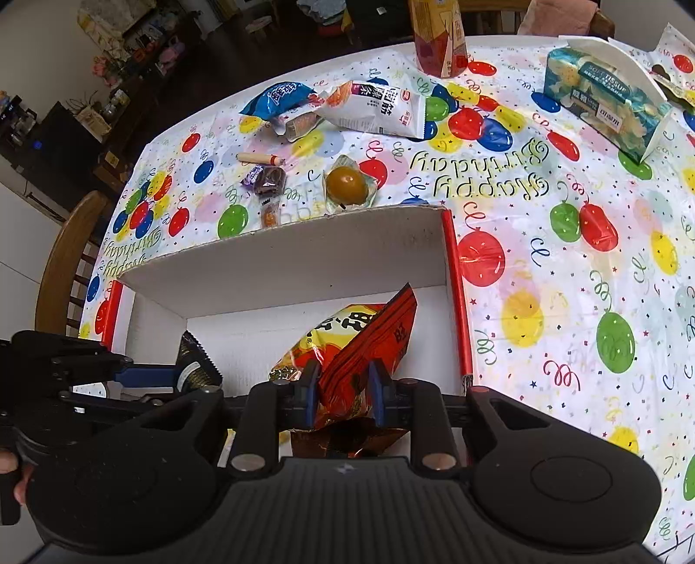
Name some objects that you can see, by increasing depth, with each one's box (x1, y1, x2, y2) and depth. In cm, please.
black snack wrapper: [174, 330, 222, 393]; 21.5 cm
white cardboard box: [119, 206, 472, 396]; 28.6 cm
wrapped brown egg: [323, 155, 377, 213]; 30.7 cm
white snack bag: [314, 81, 425, 139]; 33.7 cm
purple wrapped candy: [254, 166, 286, 197]; 34.7 cm
blue snack bag: [240, 82, 315, 121]; 35.2 cm
white snack bag: [270, 94, 325, 142]; 37.3 cm

